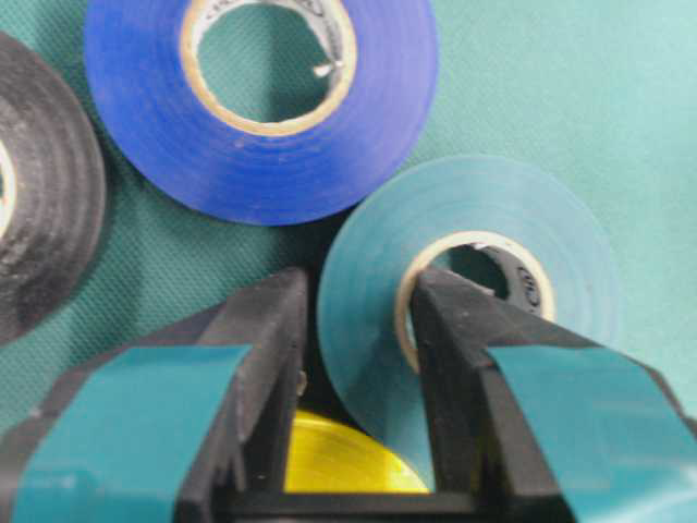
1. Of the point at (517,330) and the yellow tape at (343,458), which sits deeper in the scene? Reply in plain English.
The yellow tape at (343,458), I'd say.
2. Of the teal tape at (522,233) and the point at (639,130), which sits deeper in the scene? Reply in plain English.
The point at (639,130), I'd say.
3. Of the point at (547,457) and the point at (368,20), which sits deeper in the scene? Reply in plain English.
The point at (368,20), I'd say.
